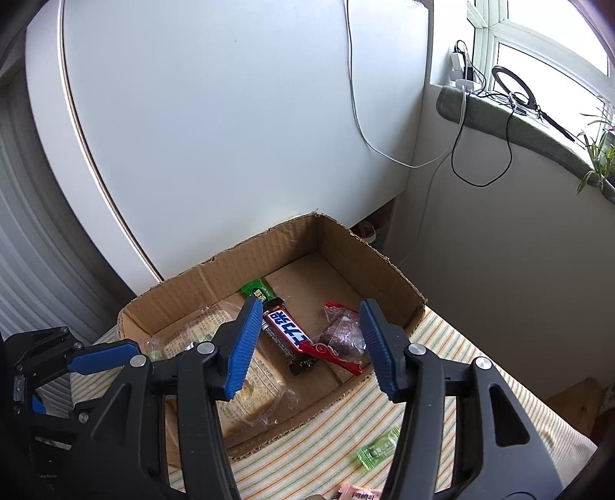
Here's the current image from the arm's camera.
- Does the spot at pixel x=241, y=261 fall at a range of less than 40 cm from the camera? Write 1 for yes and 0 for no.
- 1
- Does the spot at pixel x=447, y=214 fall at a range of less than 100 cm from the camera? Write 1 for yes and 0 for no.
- 1
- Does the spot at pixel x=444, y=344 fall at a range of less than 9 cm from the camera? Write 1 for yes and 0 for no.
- 0
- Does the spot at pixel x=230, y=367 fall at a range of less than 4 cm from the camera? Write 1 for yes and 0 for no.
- 0
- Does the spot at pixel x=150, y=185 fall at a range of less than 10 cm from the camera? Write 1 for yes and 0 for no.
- 0
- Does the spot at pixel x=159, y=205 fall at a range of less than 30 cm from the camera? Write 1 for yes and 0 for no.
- 1
